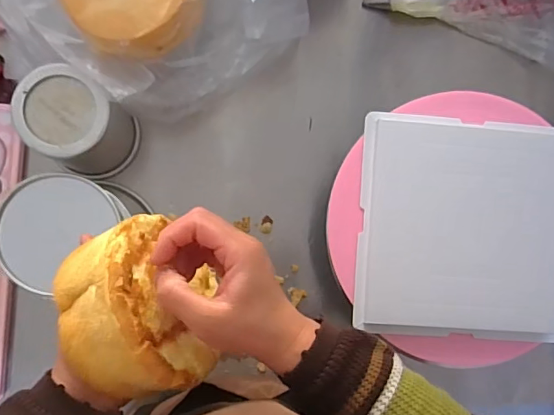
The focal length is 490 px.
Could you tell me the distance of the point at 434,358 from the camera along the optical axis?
1.595 feet

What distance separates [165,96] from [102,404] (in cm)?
33.0

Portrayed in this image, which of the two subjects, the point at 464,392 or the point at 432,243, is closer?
the point at 432,243

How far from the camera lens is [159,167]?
702 mm

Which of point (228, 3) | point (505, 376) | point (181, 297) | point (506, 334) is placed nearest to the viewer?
point (181, 297)

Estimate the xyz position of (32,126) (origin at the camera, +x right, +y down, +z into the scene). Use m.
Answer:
(-0.253, -0.082, 0.536)

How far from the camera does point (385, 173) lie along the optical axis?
51.2cm

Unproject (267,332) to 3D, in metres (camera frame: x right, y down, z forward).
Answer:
(-0.006, 0.090, 0.340)

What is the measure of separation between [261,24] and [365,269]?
28.9 cm

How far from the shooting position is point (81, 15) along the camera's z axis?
0.53 metres

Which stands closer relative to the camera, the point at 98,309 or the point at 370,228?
the point at 98,309

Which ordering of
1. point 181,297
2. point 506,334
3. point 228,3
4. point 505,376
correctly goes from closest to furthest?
point 181,297, point 506,334, point 228,3, point 505,376

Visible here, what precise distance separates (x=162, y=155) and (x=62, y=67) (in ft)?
0.62

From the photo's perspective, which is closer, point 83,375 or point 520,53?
point 83,375

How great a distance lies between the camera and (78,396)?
36.2 cm

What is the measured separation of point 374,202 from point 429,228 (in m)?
0.07

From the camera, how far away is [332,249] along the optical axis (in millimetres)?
511

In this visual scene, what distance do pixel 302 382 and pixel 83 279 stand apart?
176 mm

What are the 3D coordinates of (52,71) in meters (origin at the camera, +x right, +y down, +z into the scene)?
(-0.234, -0.140, 0.542)

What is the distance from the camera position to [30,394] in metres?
0.36

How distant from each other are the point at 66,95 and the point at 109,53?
2.51 inches

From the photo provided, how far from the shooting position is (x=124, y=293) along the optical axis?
340mm

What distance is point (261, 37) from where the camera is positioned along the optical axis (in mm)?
558
